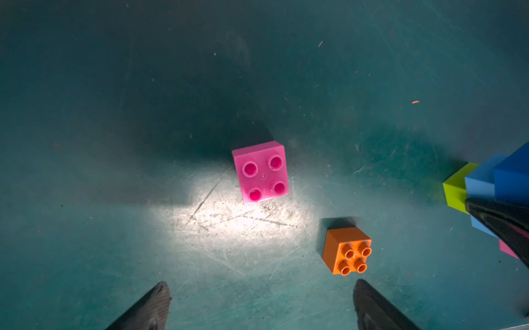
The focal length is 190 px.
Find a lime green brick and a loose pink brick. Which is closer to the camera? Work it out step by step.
Lime green brick: pixel (458, 187), depth ≈ 16.8 cm
Loose pink brick: pixel (260, 172), depth ≈ 11.3 cm
Depths: 11.3 < 16.8
Closer: loose pink brick
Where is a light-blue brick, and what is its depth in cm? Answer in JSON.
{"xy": [481, 183], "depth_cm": 14.9}
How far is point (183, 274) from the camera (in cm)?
14.9
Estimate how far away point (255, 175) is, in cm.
11.1
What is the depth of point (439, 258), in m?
0.218
